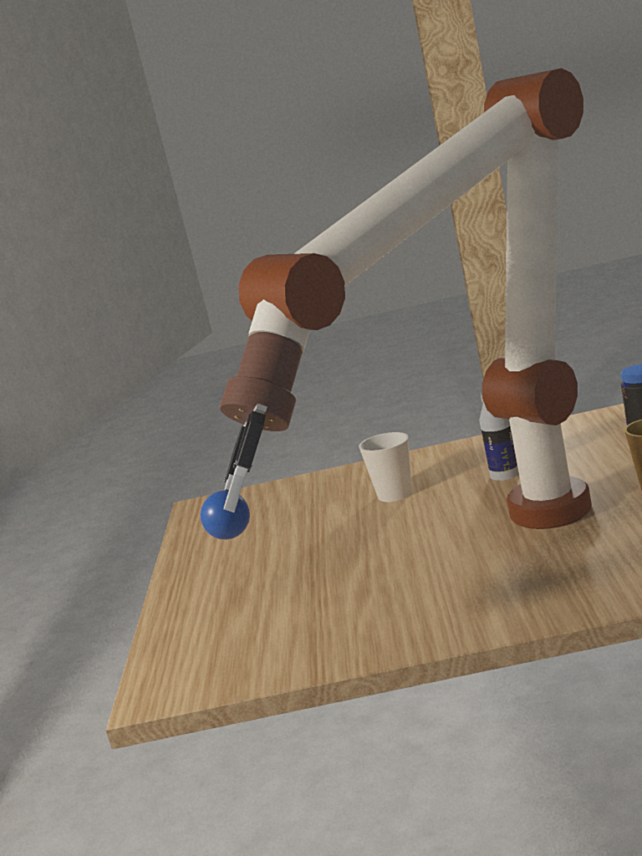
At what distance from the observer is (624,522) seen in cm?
150.7

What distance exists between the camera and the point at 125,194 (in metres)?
5.923

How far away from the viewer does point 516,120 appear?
1.429 meters

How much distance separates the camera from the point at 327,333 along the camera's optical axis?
6.016 metres

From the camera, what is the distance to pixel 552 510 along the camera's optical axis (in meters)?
1.529

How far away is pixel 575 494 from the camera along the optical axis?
1.548 meters

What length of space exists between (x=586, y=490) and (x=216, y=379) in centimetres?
415.3

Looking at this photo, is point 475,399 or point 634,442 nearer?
point 634,442

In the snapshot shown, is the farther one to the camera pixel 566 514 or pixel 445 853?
pixel 445 853

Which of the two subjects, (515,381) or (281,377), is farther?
(515,381)

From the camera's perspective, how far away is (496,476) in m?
1.756

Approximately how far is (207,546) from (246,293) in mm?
573

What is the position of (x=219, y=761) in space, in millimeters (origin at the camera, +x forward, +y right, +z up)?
(2315, -217, -711)

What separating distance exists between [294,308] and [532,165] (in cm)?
42.3

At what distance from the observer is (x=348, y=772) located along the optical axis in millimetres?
2175

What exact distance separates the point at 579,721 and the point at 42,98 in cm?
420.3

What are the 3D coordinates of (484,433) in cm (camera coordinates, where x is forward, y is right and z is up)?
(174.0, 26.2, -0.9)
